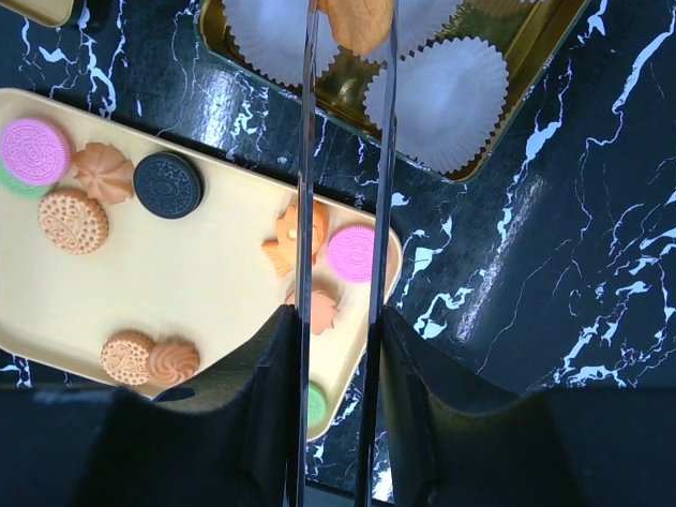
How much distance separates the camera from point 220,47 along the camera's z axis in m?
0.226

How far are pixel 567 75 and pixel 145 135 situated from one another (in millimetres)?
270

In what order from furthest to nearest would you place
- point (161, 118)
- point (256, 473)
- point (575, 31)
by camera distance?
point (161, 118) → point (575, 31) → point (256, 473)

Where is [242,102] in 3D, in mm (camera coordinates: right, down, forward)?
(-63, -99, 277)

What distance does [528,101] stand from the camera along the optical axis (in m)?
0.263

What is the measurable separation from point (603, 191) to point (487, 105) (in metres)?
0.110

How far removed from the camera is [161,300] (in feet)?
1.100

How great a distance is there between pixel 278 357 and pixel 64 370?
1.141ft

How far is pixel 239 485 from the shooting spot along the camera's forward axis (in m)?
0.063

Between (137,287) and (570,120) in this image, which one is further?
(137,287)

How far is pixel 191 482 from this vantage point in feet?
0.163

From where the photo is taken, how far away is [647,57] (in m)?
0.249

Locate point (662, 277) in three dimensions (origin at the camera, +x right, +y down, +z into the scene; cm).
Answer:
(23.6, 1.7, 29.9)

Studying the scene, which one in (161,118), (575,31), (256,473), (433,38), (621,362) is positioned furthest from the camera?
(621,362)

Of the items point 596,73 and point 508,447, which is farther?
point 596,73

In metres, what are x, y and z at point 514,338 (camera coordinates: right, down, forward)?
(0.139, 0.067, 0.327)

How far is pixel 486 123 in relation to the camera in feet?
0.793

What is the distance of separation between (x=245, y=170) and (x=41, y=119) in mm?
142

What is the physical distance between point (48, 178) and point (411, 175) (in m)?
0.248

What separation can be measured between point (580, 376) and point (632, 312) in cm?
6.6

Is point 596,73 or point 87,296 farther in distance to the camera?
point 87,296

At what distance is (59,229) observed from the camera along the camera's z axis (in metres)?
0.307

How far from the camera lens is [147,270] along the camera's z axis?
0.326m
